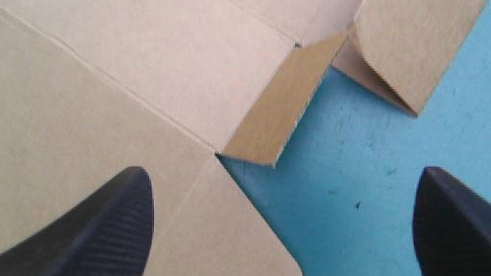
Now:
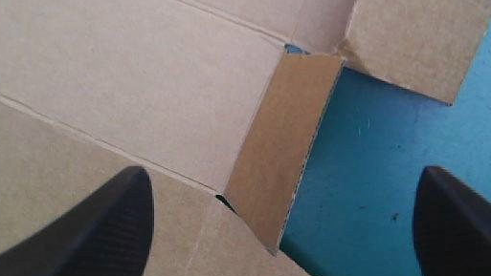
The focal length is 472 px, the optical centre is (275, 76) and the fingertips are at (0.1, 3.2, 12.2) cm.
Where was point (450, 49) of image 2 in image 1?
[423, 64]
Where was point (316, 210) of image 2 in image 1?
[293, 188]
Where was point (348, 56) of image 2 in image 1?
[352, 35]
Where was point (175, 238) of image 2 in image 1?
[170, 186]
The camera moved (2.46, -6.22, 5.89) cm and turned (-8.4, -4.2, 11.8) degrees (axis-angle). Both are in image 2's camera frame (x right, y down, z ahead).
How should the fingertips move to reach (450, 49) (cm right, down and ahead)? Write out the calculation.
Same point in image 1: (423, 64)
Lens distortion: small
With the camera's turn undone = (423, 64) rotated by (8.4, 4.2, -11.8) degrees = (452, -42)
Parallax in y = -42 - 49 = -91 px
Pixels from centre = -42 - 76 = -118 px
Depth = (focal length * move down - pixels from centre * move ahead) / parallax = (472 * (-6.22) - (-118) * 5.89) / (-91) = (-2935.84 - (-695.02)) / (-91) = -2240.82 / (-91) = 24.6 cm
Right of the camera = (x - centre x) * depth / focal length = (450 - 275) * 24.6 / 472 = 9.1 cm
Down from the camera = (y - centre y) * depth / focal length = (49 - 76) * 24.6 / 472 = -1.4 cm
Offset = (right, down, depth) - fingertips = (9.1, -1.4, 24.6) - (0.1, 3.2, 12.2) = (9.0, -4.6, 12.4) cm
Would closing now pinch that exact spot? no
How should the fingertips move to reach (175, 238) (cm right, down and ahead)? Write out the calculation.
Same point in image 1: (170, 186)
Lens distortion: small
With the camera's turn undone = (170, 186) rotated by (8.4, 4.2, -11.8) degrees = (225, 129)
Parallax in y = 129 - 238 = -109 px
Pixels from centre = 129 - 76 = 53 px
Depth = (focal length * move down - pixels from centre * move ahead) / parallax = (472 * (-6.22) - 53 * 5.89) / (-109) = (-2935.84 - 312.17) / (-109) = -3248.01 / (-109) = 29.8 cm
Right of the camera = (x - centre x) * depth / focal length = (175 - 275) * 29.8 / 472 = -6.3 cm
Down from the camera = (y - centre y) * depth / focal length = (238 - 76) * 29.8 / 472 = 10.2 cm
Offset = (right, down, depth) - fingertips = (-6.3, 10.2, 29.8) - (0.1, 3.2, 12.2) = (-6.4, 7.0, 17.6) cm
Would closing now pinch that exact spot? no
